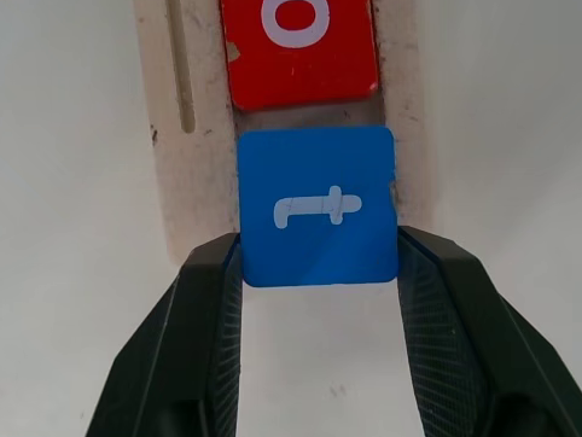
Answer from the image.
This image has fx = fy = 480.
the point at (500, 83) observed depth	0.11m
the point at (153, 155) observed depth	0.11m
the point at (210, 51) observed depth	0.11m
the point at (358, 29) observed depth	0.10m
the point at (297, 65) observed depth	0.10m
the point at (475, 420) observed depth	0.06m
